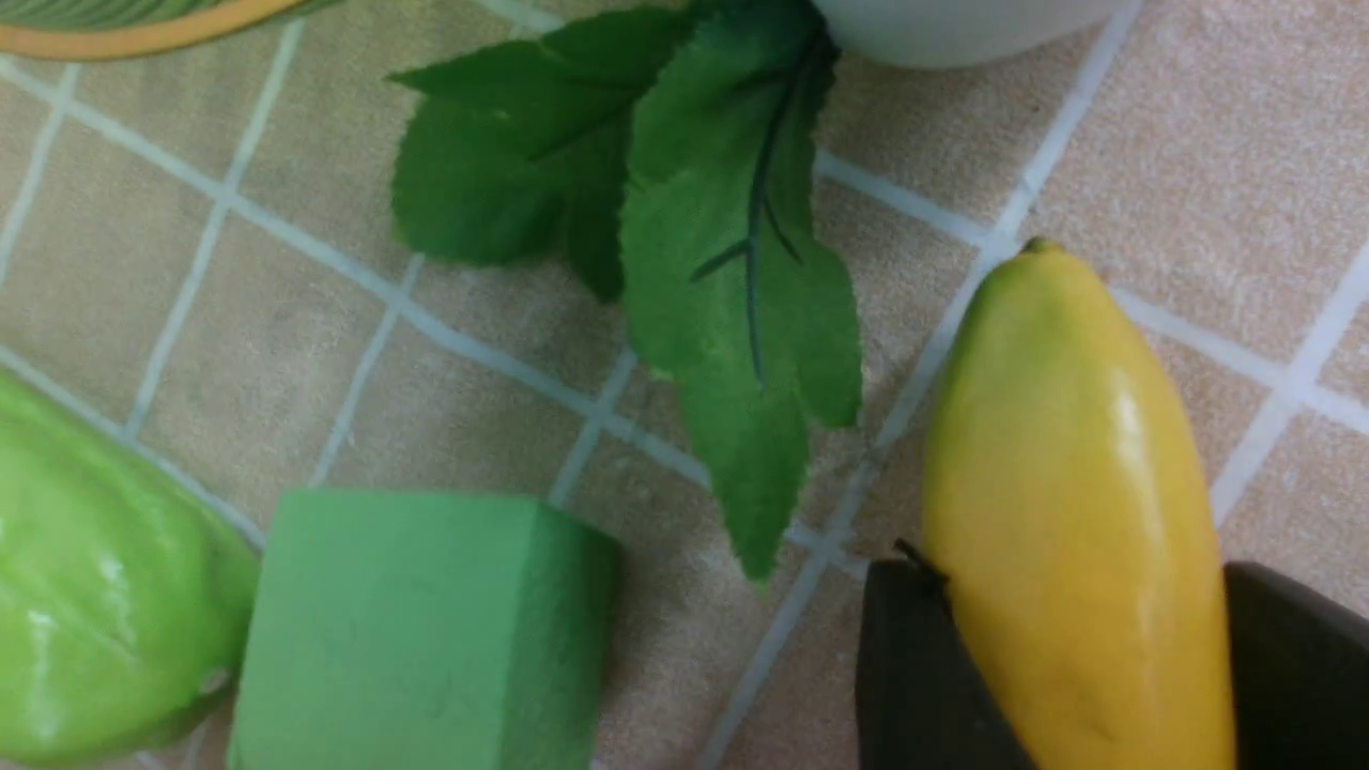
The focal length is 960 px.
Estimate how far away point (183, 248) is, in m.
0.16
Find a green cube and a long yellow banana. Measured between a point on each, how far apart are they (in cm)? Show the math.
Green cube: at (428, 631), depth ≈ 10.7 cm
Long yellow banana: at (1080, 482), depth ≈ 9.4 cm
Gap in the image plane ≈ 6.9 cm
Depth gap = 10.7 - 9.4 = 1.3 cm
Distance = sqrt(gap in the image plane^2 + depth gap^2) = sqrt(6.9^2 + 1.3^2) = 7.0 cm
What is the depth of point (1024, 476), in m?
0.10
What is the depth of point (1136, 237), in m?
0.12
